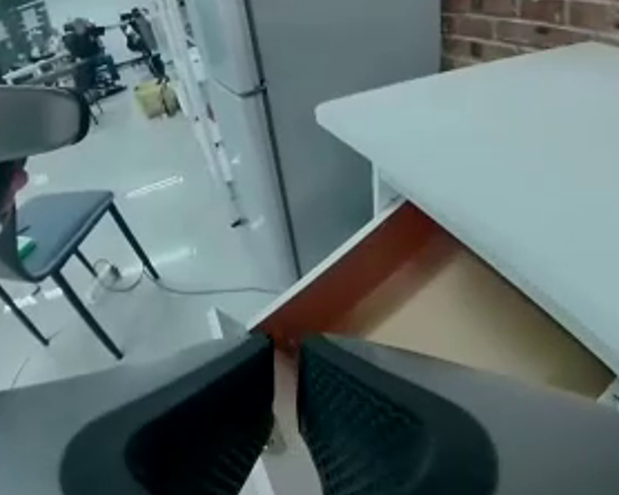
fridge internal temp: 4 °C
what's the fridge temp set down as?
The fridge's internal temperature is 4 °C.
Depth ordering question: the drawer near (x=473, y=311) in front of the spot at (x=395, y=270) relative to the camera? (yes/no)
Yes
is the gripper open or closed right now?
Slightly open, nearly closed
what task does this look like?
Opening or closing a drawer
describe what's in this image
A wrist-camera view of a dark two-finger gripper at the edge of an open drawer under a white top, with a grey fridge, a brick-patterned wall, a dark chair and a cluttered room behind.
